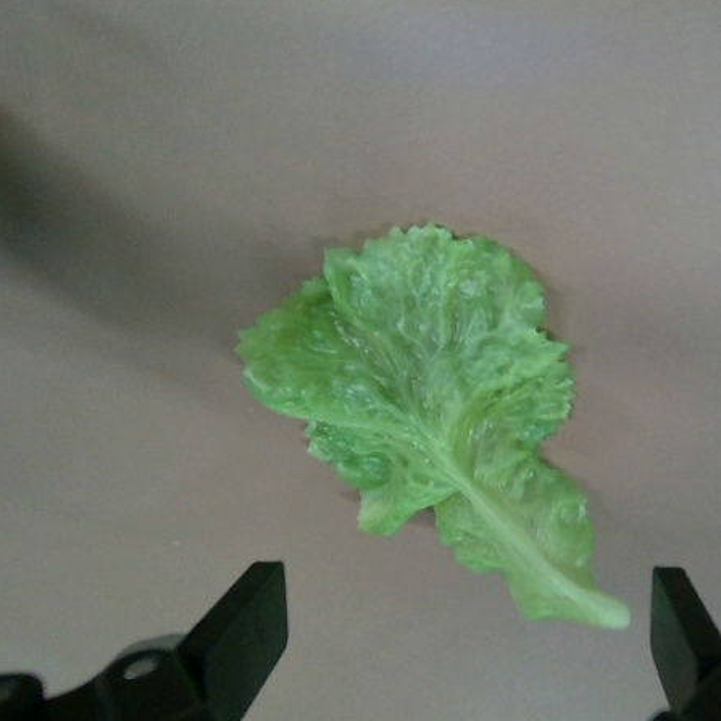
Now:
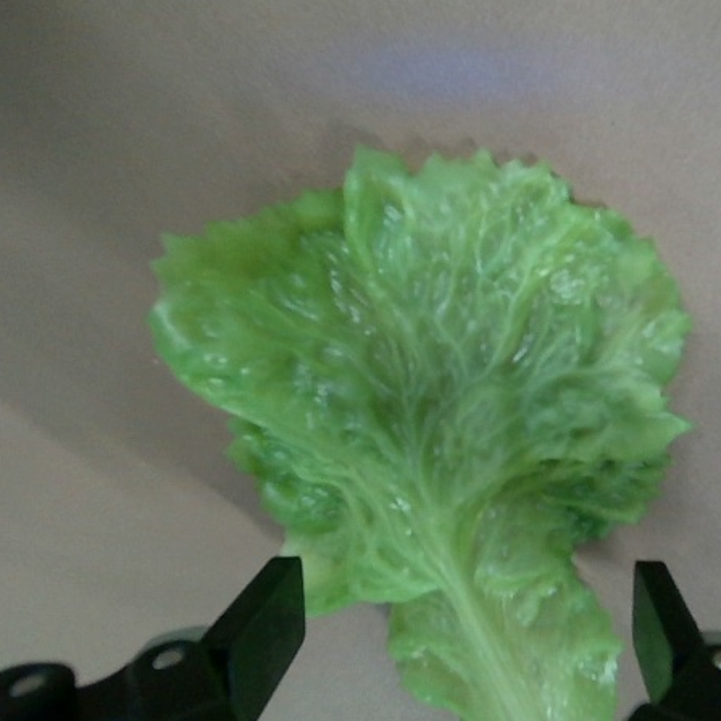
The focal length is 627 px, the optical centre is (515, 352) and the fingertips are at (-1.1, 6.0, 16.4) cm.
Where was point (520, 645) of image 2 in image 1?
[516, 511]
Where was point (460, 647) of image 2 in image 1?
[479, 522]
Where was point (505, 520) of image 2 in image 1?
[486, 438]
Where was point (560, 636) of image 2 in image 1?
[541, 500]
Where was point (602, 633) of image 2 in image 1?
[568, 492]
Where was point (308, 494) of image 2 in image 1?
[366, 462]
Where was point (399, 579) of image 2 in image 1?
[430, 489]
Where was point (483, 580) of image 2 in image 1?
[481, 476]
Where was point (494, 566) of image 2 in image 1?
[484, 466]
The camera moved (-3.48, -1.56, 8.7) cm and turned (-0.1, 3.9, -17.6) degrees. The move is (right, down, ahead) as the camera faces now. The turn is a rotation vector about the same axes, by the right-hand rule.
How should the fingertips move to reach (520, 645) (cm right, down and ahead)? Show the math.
In image 1: (516, 511)
Lens distortion: small
With the camera's turn undone = (516, 511) rotated by (0.1, -3.9, 17.6) degrees = (426, 497)
Shift in y = 497 - 645 = -148 px
Pixels from centre = 497 - 352 = 145 px
Depth = (focal length * move down - pixels from centre * move ahead) / shift = (627 * (-1.56) - 145 * 8.7) / (-148) = (-978.12 - 1261.5) / (-148) = -2239.62 / (-148) = 15.1 cm
Right of the camera = (x - centre x) * depth / focal length = (520 - 515) * 15.1 / 627 = 0.1 cm
Down from the camera = (y - centre y) * depth / focal length = (645 - 352) * 15.1 / 627 = 7.1 cm
Offset = (right, down, depth) - fingertips = (0.1, 7.1, 15.1) - (-1.1, 6.0, 16.4) = (1.2, 1.1, -1.3) cm
Between the fingers? maybe
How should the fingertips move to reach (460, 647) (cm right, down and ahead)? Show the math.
In image 1: (479, 522)
Lens distortion: small
With the camera's turn undone = (479, 522) rotated by (0.1, -3.9, 17.6) degrees = (386, 497)
Shift in y = 497 - 647 = -150 px
Pixels from centre = 497 - 352 = 145 px
Depth = (focal length * move down - pixels from centre * move ahead) / shift = (627 * (-1.56) - 145 * 8.7) / (-150) = (-978.12 - 1261.5) / (-150) = -2239.62 / (-150) = 14.9 cm
Right of the camera = (x - centre x) * depth / focal length = (460 - 515) * 14.9 / 627 = -1.3 cm
Down from the camera = (y - centre y) * depth / focal length = (647 - 352) * 14.9 / 627 = 7.0 cm
Offset = (right, down, depth) - fingertips = (-1.3, 7.0, 14.9) - (-1.1, 6.0, 16.4) = (-0.2, 1.0, -1.5) cm
Between the fingers? yes
